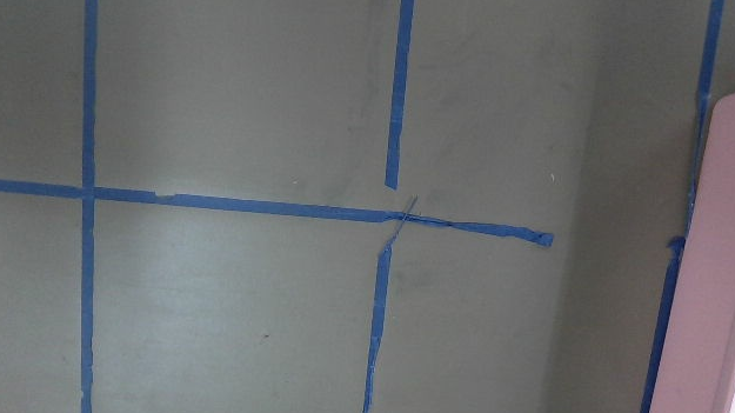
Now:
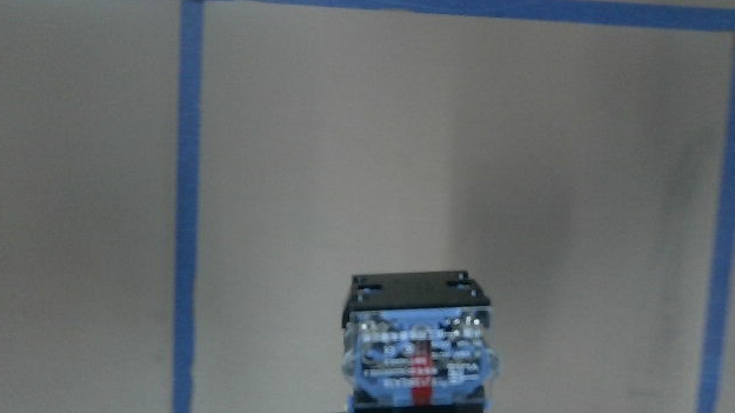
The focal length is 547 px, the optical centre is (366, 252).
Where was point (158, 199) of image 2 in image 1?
[73, 4]
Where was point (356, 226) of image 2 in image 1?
[189, 23]
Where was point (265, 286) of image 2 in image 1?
[136, 58]
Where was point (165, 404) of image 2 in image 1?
[80, 130]
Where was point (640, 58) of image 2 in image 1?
out of view
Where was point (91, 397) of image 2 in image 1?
[37, 125]
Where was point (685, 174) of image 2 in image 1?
out of view
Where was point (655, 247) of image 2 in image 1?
[362, 39]
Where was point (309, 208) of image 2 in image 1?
[161, 11]
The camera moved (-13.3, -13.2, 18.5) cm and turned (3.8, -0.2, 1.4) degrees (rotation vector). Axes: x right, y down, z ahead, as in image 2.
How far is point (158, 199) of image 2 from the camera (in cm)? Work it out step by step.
Match in image 1: (73, 4)
Lens distortion: small
With the camera's turn undone = (73, 4) rotated by (-3.8, 0.2, -1.4) degrees = (78, 54)
Parallax in y = 54 - 199 = -145 px
Pixels from centre = 54 - 252 = -198 px
Depth = (focal length × move down - pixels from centre × move ahead) / parallax = (547 × (-13.2) - (-198) × 18.5) / (-145) = (-7220.4 - (-3663)) / (-145) = -3557.4 / (-145) = 24.5 cm
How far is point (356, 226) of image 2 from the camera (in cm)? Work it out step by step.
Match in image 1: (189, 23)
Lens distortion: small
With the camera's turn undone = (189, 23) rotated by (-3.8, 0.2, -1.4) degrees = (190, 69)
Parallax in x = 190 - 356 = -166 px
Pixels from centre = 190 - 366 = -176 px
Depth = (focal length × move right - pixels from centre × move ahead) / parallax = (547 × (-13.3) - (-176) × 18.5) / (-166) = (-7275.1 - (-3256)) / (-166) = -4019.1 / (-166) = 24.2 cm
